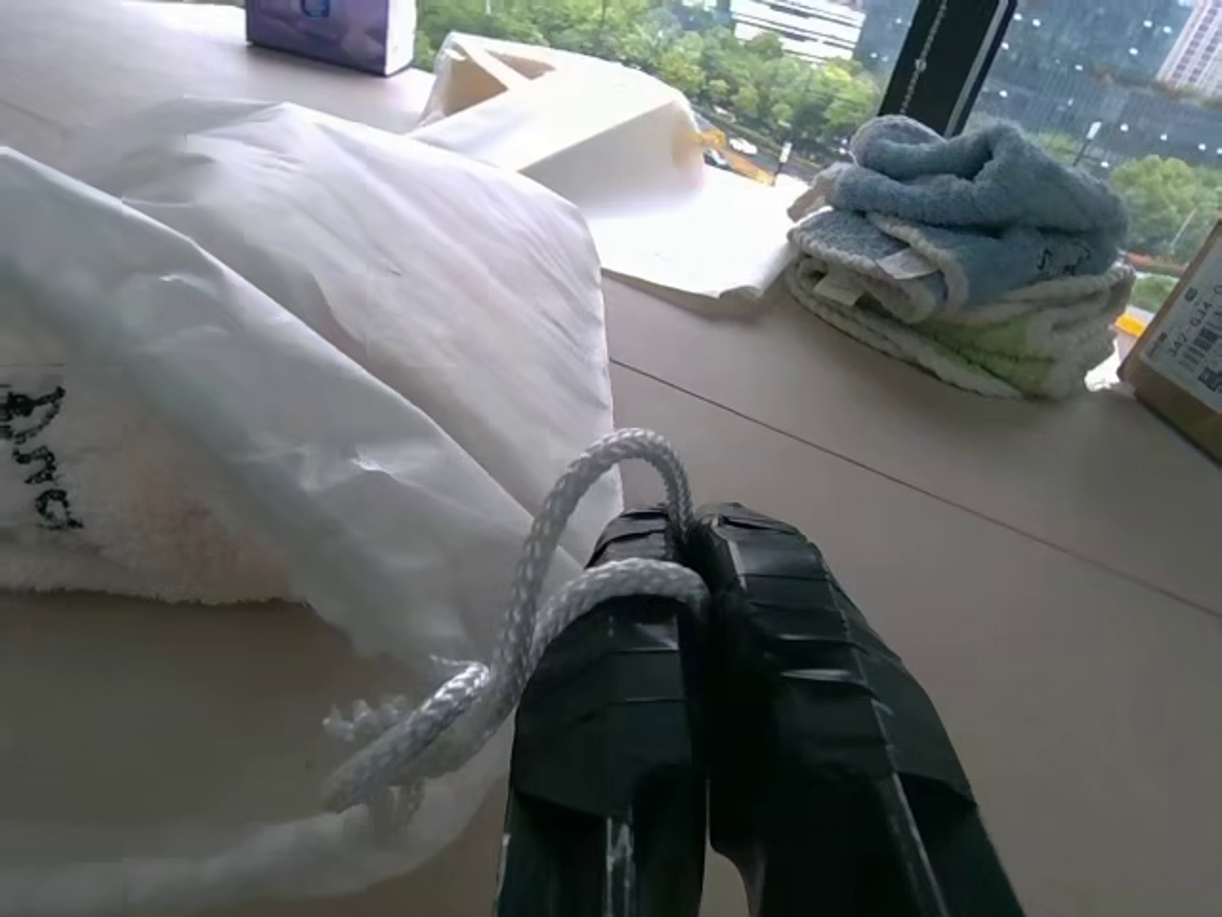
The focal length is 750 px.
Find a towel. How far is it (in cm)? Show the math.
Location: (948, 224)
Endpoints: (899, 318), (1018, 131)
Span in the image = √((1018 - 899)² + (318 - 131)²) = 222 px
Actual span ≈ 9.1 cm
Depth = focal length × actual span / span in the image = 750 × 9.1 / 222 = 30.7 cm
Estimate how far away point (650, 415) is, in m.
0.251
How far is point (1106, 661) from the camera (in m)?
0.197
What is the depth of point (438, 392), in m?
0.140
